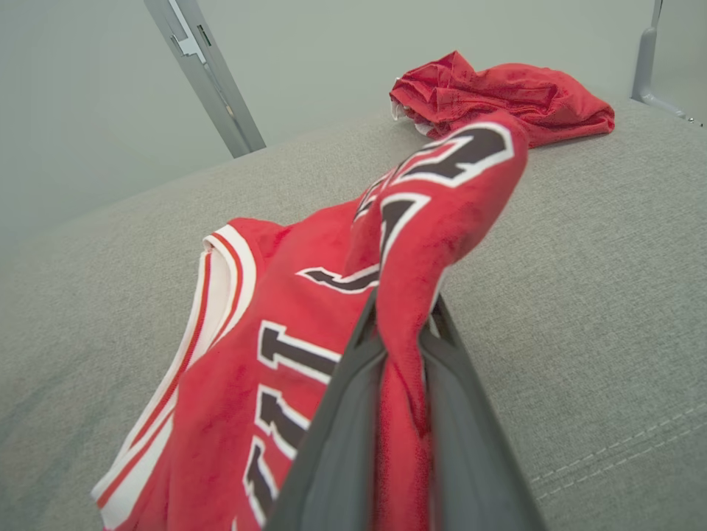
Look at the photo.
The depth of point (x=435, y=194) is 8.5 centimetres.
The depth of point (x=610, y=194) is 23.4 centimetres.
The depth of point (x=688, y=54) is 83.2 centimetres.
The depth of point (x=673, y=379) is 14.8 centimetres.
